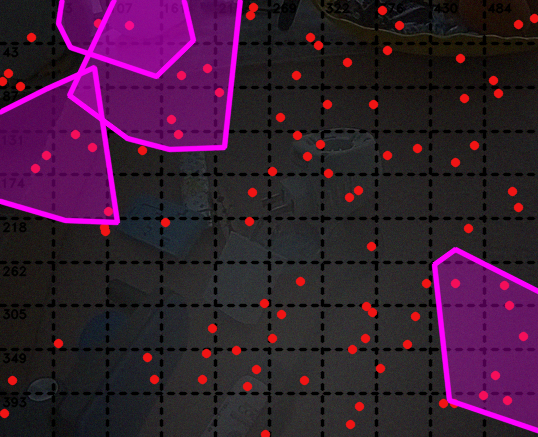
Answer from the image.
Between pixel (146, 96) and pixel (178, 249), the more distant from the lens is pixel (146, 96).
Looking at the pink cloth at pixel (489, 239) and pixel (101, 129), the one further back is pixel (101, 129).
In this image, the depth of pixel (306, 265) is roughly 12in.
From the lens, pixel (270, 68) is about 17in away.
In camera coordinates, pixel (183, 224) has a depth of 13in.
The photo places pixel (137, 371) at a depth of 4in.
